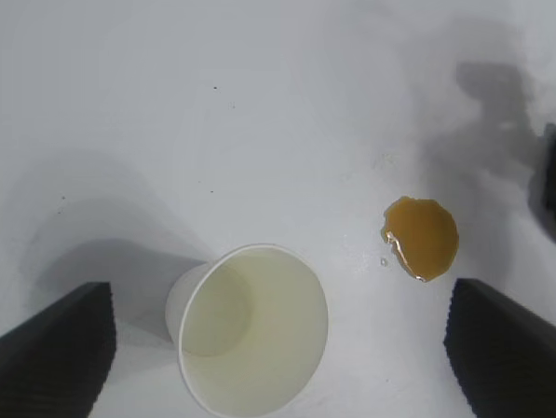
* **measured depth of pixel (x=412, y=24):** 34.8 cm.
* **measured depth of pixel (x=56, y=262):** 23.9 cm.
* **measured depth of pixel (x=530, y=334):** 9.1 cm.
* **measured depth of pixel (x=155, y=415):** 25.2 cm.
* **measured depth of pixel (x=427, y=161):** 34.3 cm.
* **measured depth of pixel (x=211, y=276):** 26.9 cm.
